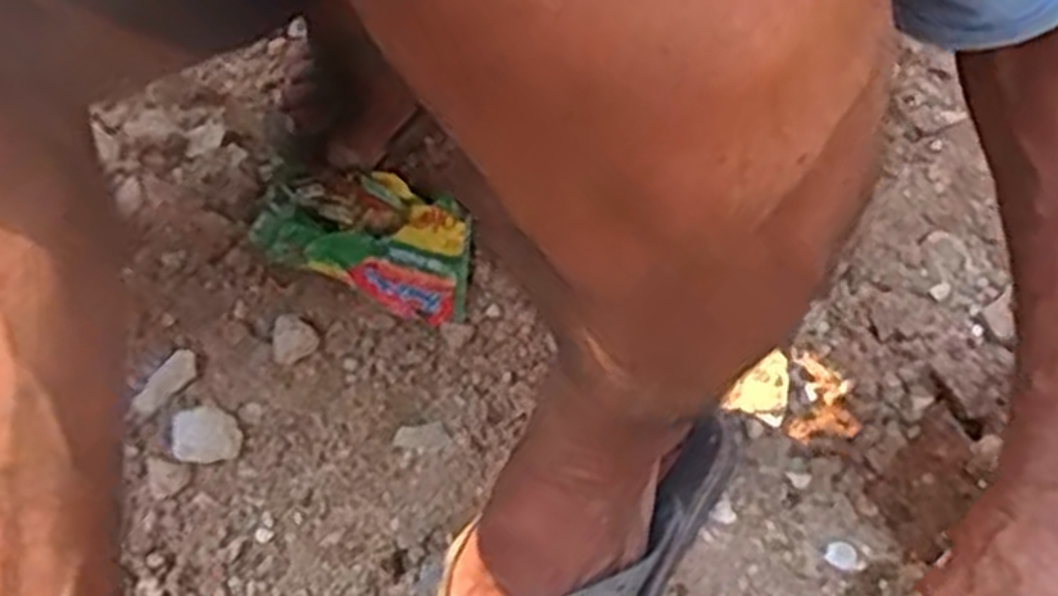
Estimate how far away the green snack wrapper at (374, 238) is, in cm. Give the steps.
Edges: (267, 189), (469, 278)
Actual size: about 13.8 cm
Size in the image = sqrt((469 - 267)^2 + (278 - 189)^2) = 221 px
Focal length: about 1090 px
Depth = focal length * actual size / size in the image = 1090 * 13.8 / 221 = 68.1 cm
